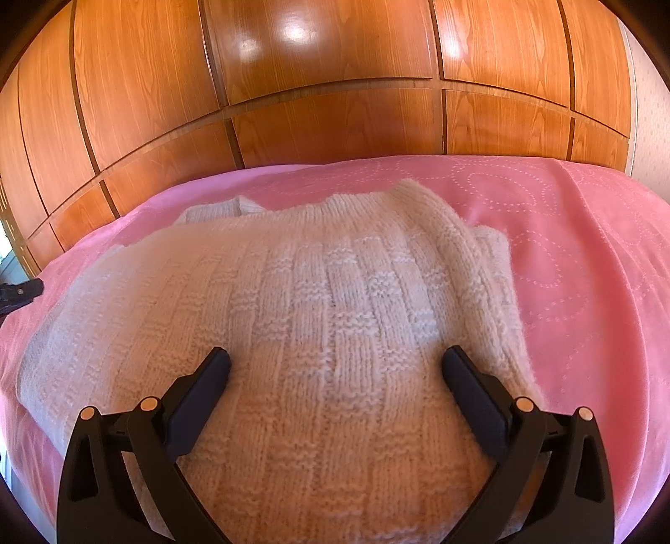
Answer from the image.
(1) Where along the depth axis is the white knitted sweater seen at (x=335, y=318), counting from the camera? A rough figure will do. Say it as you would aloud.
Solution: eleven centimetres
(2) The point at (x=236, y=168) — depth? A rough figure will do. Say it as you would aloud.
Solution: forty-one centimetres
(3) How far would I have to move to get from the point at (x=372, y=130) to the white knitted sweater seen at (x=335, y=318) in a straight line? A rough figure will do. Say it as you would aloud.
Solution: thirty-eight centimetres
